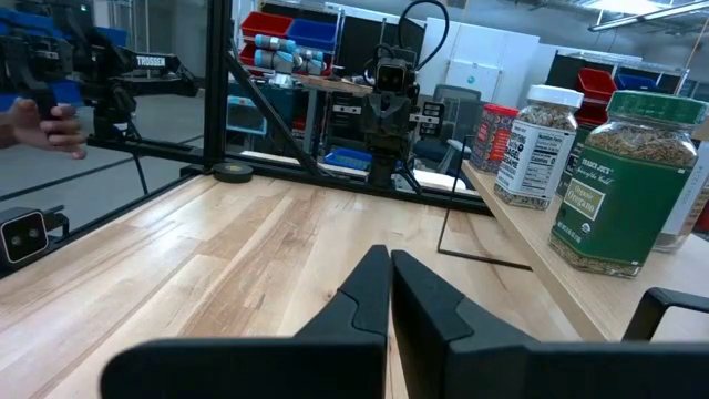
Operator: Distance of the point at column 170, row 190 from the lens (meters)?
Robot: Around 0.619 meters.
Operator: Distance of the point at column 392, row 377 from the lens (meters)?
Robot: Around 0.310 meters.
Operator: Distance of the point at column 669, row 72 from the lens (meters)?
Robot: Around 4.486 meters.
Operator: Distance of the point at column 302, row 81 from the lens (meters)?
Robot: Around 2.533 meters.
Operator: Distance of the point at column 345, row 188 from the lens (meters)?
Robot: Around 0.767 meters.
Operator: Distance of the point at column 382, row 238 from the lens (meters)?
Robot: Around 0.571 meters.
